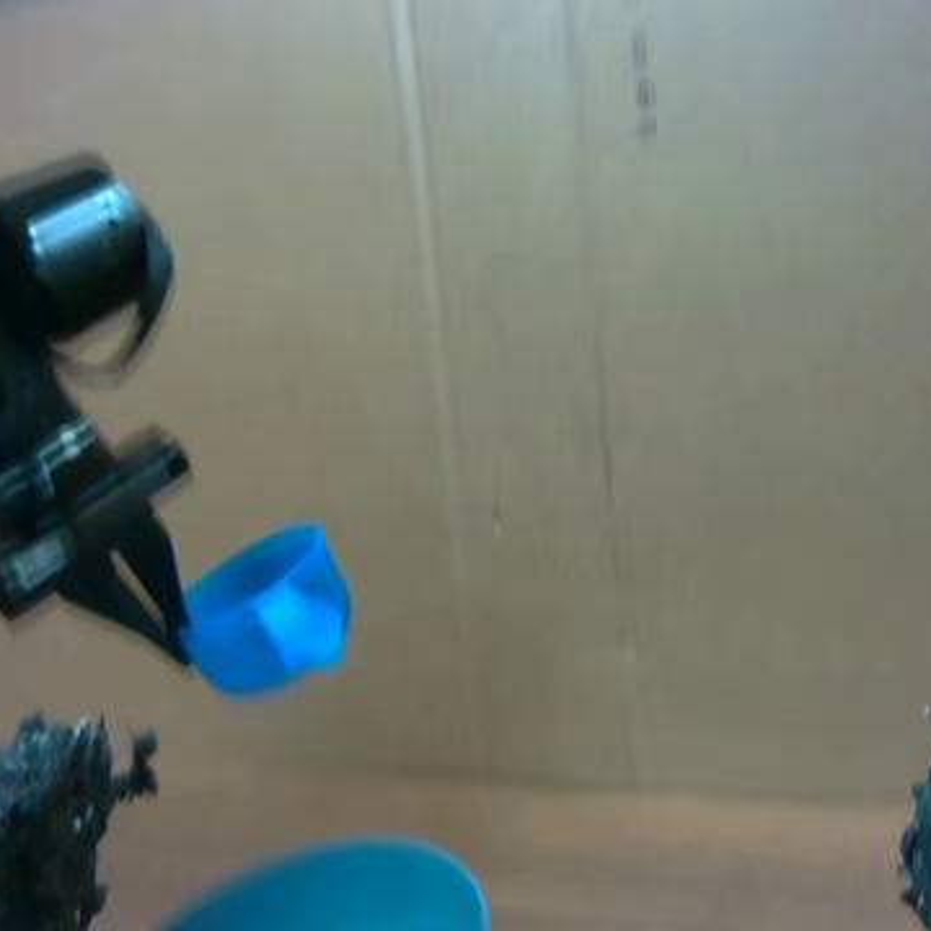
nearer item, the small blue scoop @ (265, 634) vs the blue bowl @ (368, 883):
small blue scoop
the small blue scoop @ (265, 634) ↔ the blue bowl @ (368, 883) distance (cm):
17.3
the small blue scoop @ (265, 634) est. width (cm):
8.1
